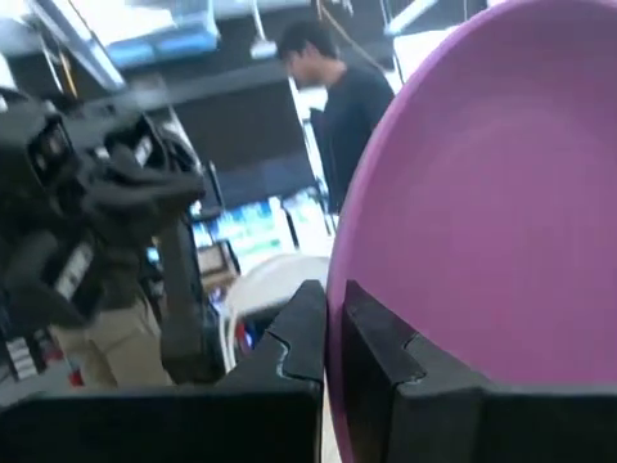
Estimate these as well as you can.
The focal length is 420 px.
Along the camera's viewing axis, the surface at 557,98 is 0.14 m out.
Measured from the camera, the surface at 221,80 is 4.32 m away.
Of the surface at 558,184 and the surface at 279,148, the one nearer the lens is the surface at 558,184.
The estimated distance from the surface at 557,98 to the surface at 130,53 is 4.58 m.
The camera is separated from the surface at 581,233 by 0.15 m.
